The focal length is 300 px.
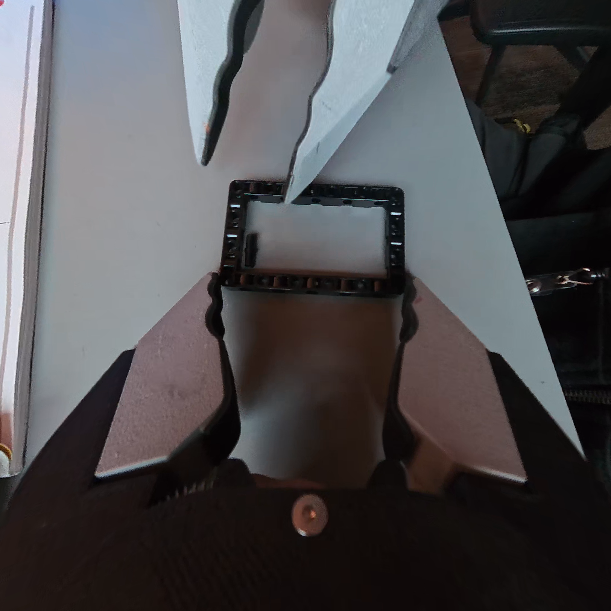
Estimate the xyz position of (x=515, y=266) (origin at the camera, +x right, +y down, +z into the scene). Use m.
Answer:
(0.106, -0.020, 0.150)

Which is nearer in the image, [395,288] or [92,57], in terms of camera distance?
[395,288]

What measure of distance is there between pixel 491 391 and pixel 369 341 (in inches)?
2.87

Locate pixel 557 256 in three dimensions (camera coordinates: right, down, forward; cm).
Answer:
(15.7, -3.1, 18.4)

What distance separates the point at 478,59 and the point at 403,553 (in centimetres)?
137.1

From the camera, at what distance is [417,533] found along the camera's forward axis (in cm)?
4.8

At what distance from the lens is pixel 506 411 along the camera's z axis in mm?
70

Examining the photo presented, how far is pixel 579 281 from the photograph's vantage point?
16.0 centimetres

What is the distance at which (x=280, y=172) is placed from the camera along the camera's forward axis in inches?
6.47

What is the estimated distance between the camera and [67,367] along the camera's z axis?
14.9cm

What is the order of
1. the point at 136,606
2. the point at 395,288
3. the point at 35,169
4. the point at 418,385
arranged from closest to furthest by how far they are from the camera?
1. the point at 136,606
2. the point at 418,385
3. the point at 395,288
4. the point at 35,169

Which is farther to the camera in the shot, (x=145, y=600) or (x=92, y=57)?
(x=92, y=57)

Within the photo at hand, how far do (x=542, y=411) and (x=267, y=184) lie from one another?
14.4cm

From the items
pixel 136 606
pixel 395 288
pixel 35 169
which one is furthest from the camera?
pixel 35 169

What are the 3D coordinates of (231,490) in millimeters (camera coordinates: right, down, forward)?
(-13, 32, 54)

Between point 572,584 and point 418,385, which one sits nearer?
point 572,584

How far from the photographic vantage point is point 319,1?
0.185 meters

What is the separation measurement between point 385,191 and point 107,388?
0.469 ft

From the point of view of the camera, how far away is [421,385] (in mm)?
77

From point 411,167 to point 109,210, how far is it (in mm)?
163

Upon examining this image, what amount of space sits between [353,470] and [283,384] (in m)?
0.049

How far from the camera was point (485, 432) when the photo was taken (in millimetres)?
66

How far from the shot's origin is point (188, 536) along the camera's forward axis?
4.8cm
